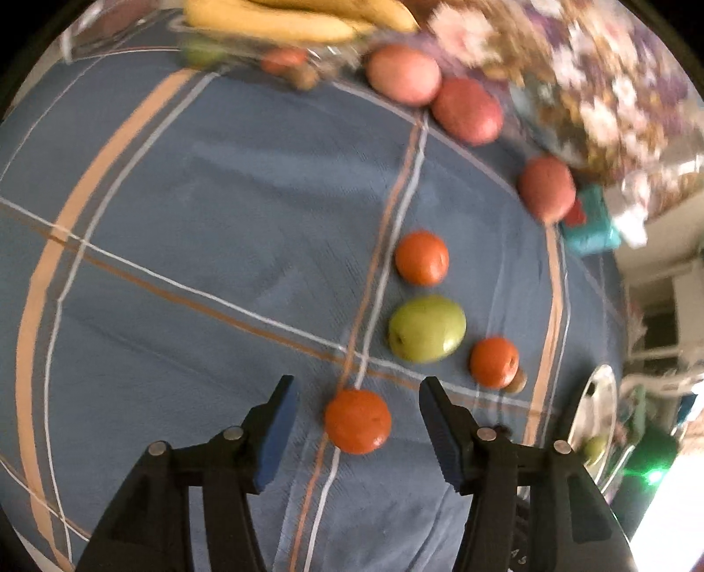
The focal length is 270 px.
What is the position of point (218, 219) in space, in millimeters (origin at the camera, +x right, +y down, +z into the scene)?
(-82, -53, 140)

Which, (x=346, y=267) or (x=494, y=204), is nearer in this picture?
(x=346, y=267)

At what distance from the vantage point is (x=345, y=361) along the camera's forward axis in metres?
0.16

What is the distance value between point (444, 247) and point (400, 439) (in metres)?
0.13

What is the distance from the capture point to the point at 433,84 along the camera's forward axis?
18.6cm

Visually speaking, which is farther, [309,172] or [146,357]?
[309,172]

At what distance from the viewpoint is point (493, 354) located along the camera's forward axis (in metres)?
0.17

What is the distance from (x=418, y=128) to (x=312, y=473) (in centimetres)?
29.1

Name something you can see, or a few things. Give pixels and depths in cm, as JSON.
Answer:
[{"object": "blue checked cloth", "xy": [198, 219], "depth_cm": 13.5}, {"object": "small orange", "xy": [357, 419], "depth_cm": 13.3}]

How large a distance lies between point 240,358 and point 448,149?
253 millimetres

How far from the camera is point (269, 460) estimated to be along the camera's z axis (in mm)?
72

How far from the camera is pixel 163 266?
125mm

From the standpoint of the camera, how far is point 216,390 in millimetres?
127

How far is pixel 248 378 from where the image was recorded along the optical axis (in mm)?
135

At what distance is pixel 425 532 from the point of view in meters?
0.16

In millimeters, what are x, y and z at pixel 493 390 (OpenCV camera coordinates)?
(114, 68, 197)

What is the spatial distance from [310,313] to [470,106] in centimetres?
24.5

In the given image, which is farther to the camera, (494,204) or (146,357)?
(494,204)
